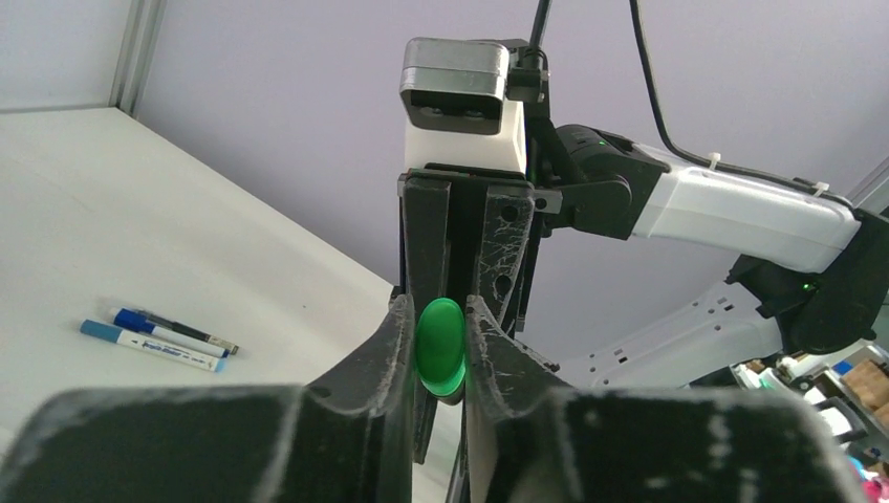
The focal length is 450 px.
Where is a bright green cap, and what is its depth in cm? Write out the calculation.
Pixel: (442, 324)
Endpoints: (440, 298), (440, 396)
Span in pixels = 396 - 298 = 98 px
Actual span ≈ 3.0 cm
Depth = focal length * actual span / span in pixels = 450 * 3.0 / 98 = 13.8 cm
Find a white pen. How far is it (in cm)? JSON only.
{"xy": [106, 332], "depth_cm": 39.9}
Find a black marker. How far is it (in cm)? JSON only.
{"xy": [161, 322], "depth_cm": 43.8}
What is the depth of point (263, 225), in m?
0.673
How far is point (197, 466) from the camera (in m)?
0.031
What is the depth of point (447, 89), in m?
0.172
